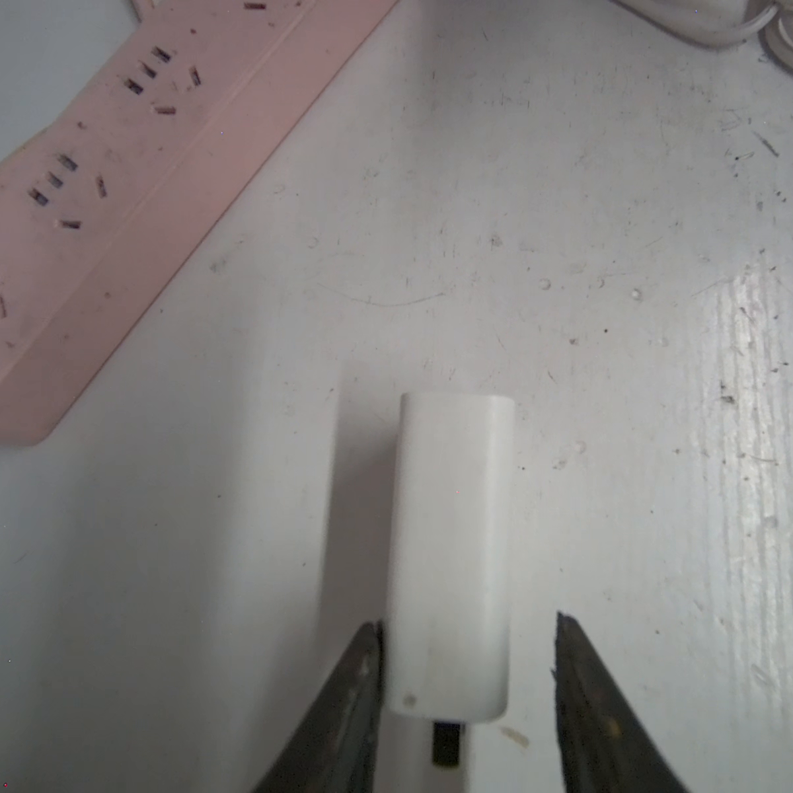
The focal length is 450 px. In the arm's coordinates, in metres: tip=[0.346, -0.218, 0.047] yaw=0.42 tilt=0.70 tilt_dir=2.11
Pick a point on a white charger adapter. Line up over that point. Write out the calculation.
White charger adapter: pixel (452, 536)
Where the gripper would land: (462, 639)
Offset right in the picture ~ -0.001 m
Offset up in the picture ~ 0.020 m
Picture right, in the arm's axes = (cos(yaw), sin(yaw)) = (cos(0.42), sin(0.42)) = (0.913, 0.408)
Picture up, in the arm's axes = (-sin(yaw), cos(yaw)) = (-0.408, 0.913)
Move = offset right * picture right + offset up * picture up = -0.001 * (0.913, 0.408) + 0.020 * (-0.408, 0.913) = (-0.009, 0.018) m
Goal = tip + move = (0.346, -0.218) + (-0.009, 0.018) = (0.337, -0.200) m
Length of the move = sqrt((-0.009)**2 + 0.018**2) = 0.02012 m
Lined up to begin with (within 0.02 m)? 0.02012 >= 0.02, so no
